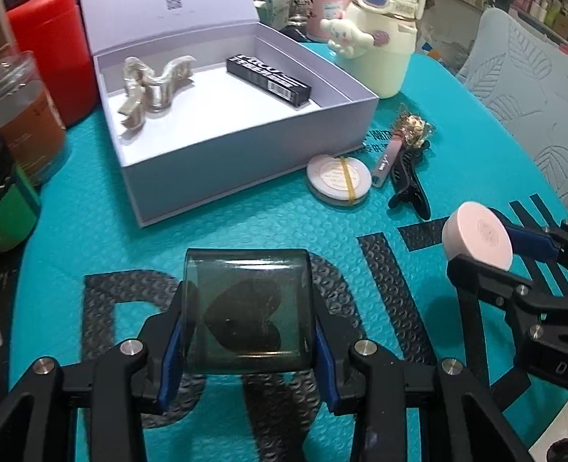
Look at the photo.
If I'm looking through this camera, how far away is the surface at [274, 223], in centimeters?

The distance between the lens and the surface at [274, 223] is 21.8 centimeters.

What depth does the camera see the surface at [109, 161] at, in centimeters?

Looking through the camera, the surface at [109, 161] is about 23.3 centimeters away.

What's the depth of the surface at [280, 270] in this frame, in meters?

The surface at [280, 270] has a depth from the camera of 0.098 meters.

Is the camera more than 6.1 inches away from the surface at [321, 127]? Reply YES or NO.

YES

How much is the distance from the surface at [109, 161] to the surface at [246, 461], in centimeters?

A straight line from the surface at [109, 161] to the surface at [246, 461] would be 25.6 centimeters long.

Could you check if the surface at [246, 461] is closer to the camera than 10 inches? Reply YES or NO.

YES

